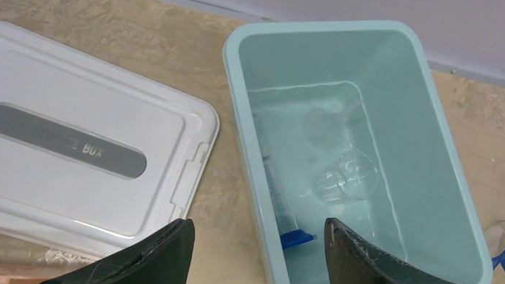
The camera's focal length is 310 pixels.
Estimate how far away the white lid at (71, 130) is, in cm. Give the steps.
Real size ~ 21.2 cm
Edge pixels: (30, 240), (98, 60)
Size in the image = sqrt((98 - 30)**2 + (240 - 60)**2) = 192 px
Distance = focal length * real size / size in the image = 310 * 21.2 / 192 = 34.2 cm
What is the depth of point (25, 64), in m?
0.345
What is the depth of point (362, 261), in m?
0.090
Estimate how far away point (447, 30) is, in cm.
47.6
